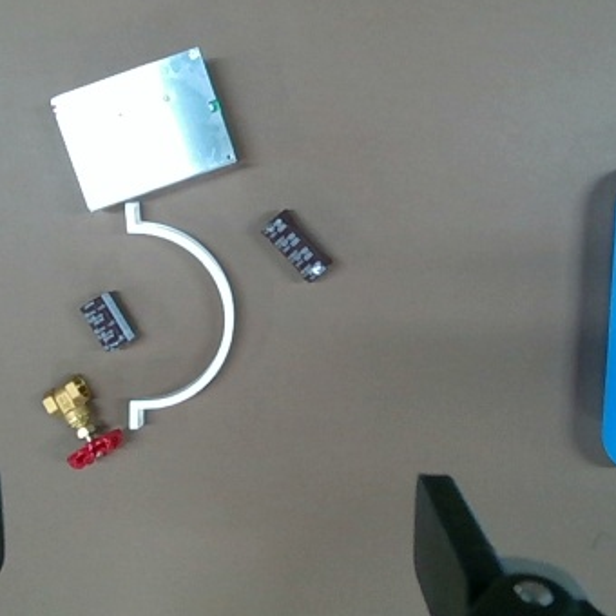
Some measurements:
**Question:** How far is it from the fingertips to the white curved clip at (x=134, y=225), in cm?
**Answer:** Approx. 44.8 cm

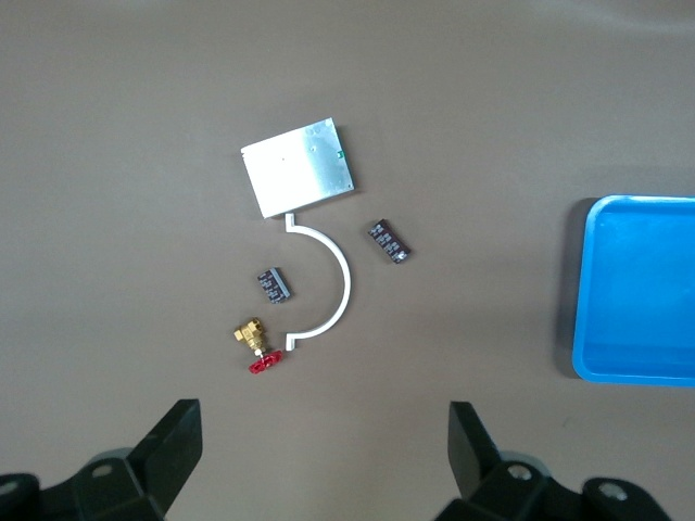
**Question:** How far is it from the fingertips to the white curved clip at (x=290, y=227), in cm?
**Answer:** Approx. 44.3 cm

